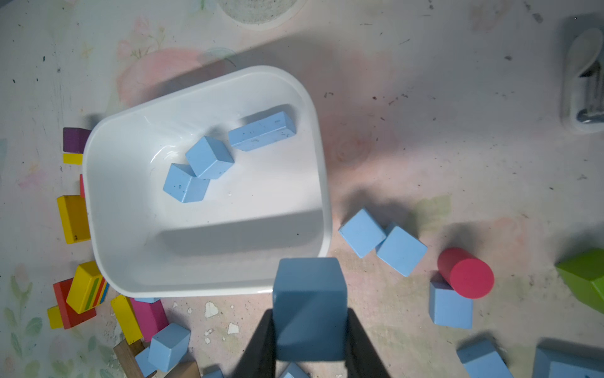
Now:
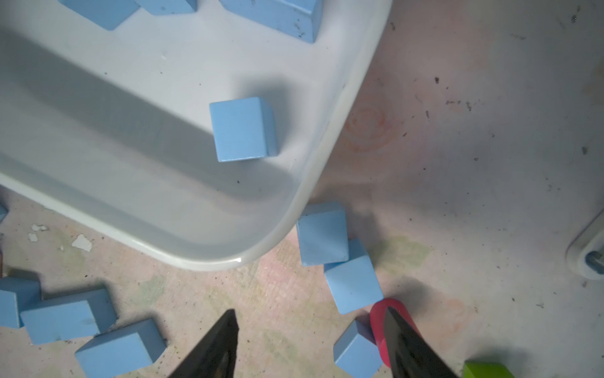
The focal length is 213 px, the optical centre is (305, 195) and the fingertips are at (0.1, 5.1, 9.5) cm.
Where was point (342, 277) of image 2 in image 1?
[390, 250]
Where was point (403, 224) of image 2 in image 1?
[416, 191]
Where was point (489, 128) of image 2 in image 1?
[428, 96]
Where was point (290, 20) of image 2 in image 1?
[278, 134]
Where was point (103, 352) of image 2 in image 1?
out of view
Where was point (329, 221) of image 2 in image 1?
[359, 220]
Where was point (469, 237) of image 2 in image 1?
[472, 168]
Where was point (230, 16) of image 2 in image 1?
[251, 153]
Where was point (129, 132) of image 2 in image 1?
[232, 243]
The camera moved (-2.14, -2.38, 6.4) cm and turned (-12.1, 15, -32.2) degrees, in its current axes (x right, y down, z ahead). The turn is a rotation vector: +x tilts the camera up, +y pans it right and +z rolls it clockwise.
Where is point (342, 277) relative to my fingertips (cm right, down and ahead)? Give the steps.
In image 1: (390, 250)
Lens distortion: small
Corrected for the turn = (390, 250) rotated by (12.1, -15, 32.2) degrees = (304, 223)
Parallax in y = 223 − 277 = -54 px
Pixels from centre = 223 − 195 = 28 px
Depth = (focal length × move down − pixels from centre × move ahead) ÷ parallax = (213 × (-2.38) − 28 × 6.4) ÷ (-54) = (-506.94 − 179.2) ÷ (-54) = -686.14 ÷ (-54) = 12.7 cm
Right of the camera ≈ 2.2 cm
Down from the camera ≈ 4.5 cm
Offset = (right, down, depth) − fingertips = (2.2, 4.5, 12.7) − (0.1, 5.1, 9.5) = (2.1, -0.6, 3.2) cm
Between the fingers? no
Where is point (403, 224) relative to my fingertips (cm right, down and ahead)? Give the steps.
In image 1: (416, 191)
Lens distortion: small
Corrected for the turn = (416, 191) rotated by (12.1, -15, 32.2) degrees = (353, 190)
Parallax in x = 353 − 403 = -50 px
Pixels from centre = 353 − 305 = 48 px
Depth = (focal length × move right − pixels from centre × move ahead) ÷ parallax = (213 × (-2.14) − 48 × 6.4) ÷ (-50) = (-455.82 − 307.2) ÷ (-50) = -763.02 ÷ (-50) = 15.3 cm
Right of the camera ≈ 7.1 cm
Down from the camera ≈ 1.9 cm
Offset = (right, down, depth) − fingertips = (7.1, 1.9, 15.3) − (0.1, 5.1, 9.5) = (7.0, -3.2, 5.8) cm
Between the fingers? no
